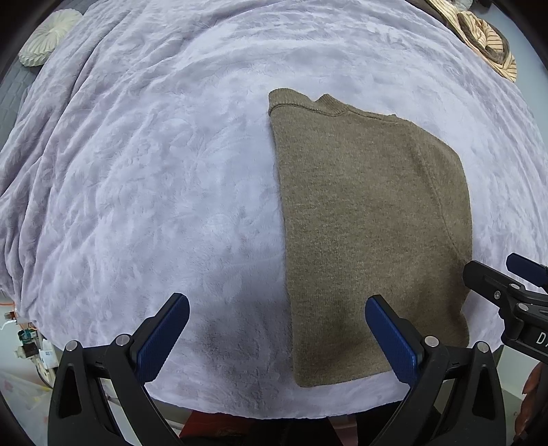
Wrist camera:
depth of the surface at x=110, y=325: 18 centimeters.
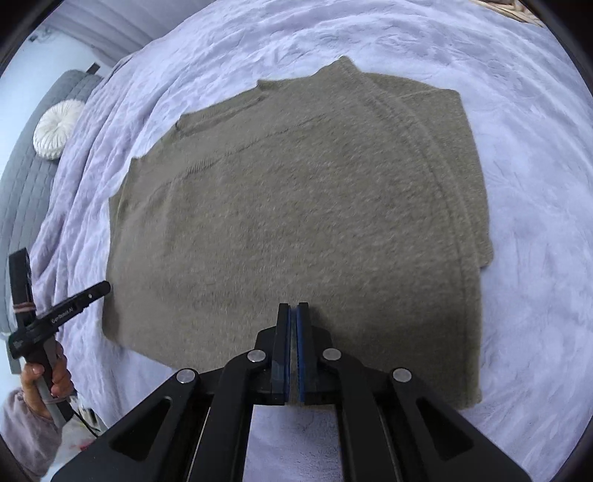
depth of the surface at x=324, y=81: 17 centimeters.
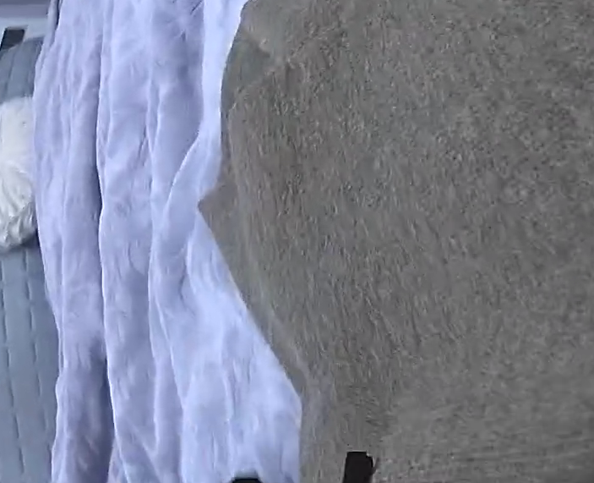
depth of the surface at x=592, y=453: 7 centimeters.
